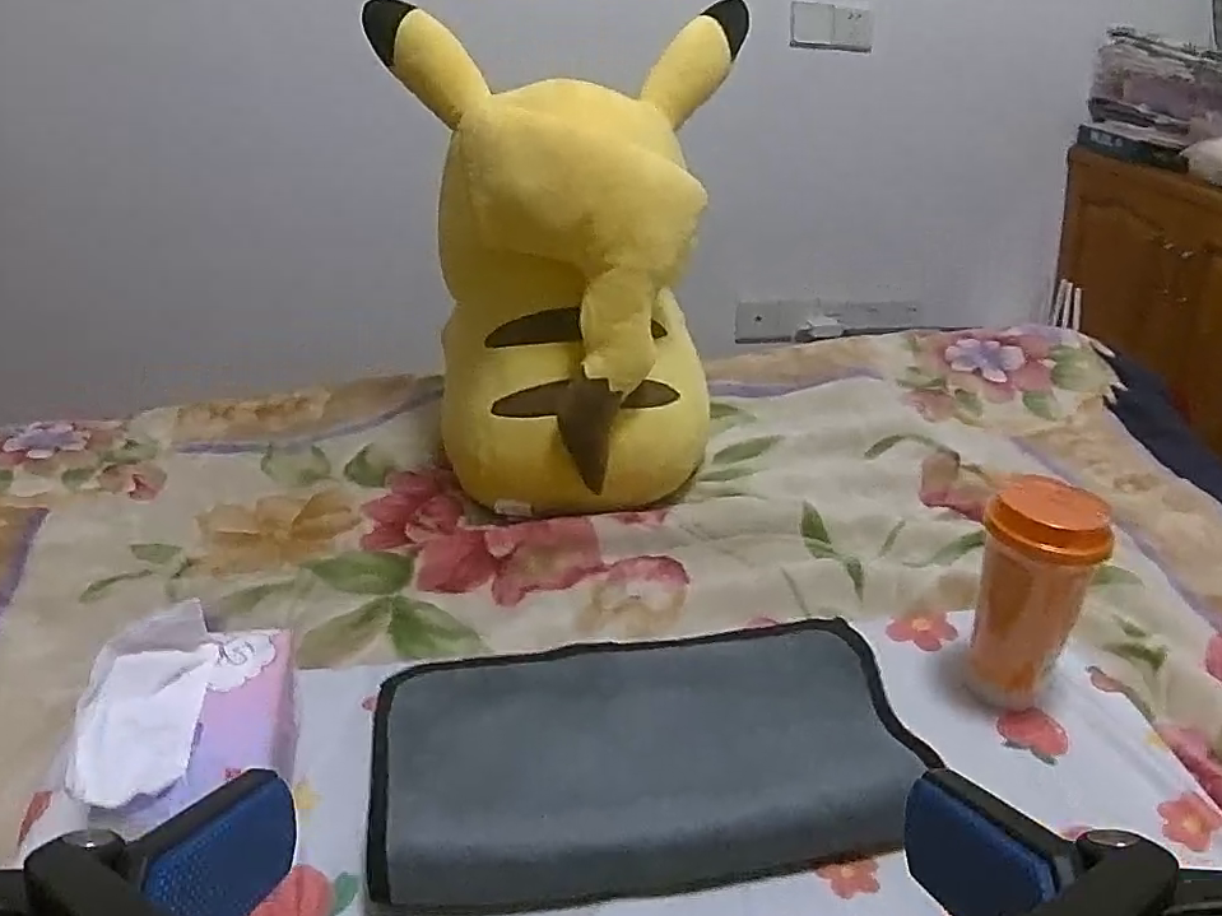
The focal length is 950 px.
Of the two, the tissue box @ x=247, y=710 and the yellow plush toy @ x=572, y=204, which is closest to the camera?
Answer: the tissue box
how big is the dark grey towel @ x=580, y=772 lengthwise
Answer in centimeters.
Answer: 30.1 centimeters
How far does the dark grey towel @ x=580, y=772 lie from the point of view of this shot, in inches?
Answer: 19.8 inches
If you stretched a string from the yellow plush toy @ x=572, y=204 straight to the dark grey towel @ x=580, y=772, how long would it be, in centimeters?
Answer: 41.8 centimeters
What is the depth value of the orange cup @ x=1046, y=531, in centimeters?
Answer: 50.0 centimeters
